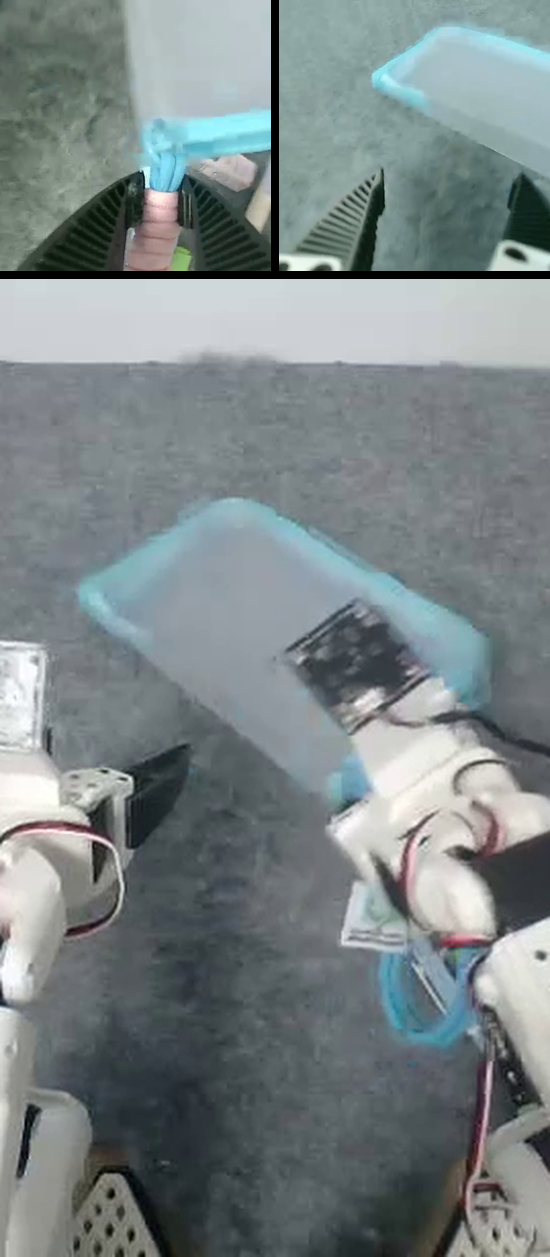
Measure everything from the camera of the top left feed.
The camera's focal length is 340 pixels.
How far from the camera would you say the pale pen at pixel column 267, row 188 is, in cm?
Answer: 20.7
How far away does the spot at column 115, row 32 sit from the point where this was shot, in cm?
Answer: 22.3
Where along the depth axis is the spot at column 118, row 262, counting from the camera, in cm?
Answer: 10.1
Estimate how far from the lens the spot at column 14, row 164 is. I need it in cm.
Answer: 21.1
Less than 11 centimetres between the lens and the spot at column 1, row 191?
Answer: no
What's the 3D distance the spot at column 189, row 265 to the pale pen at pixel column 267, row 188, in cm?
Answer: 6.6
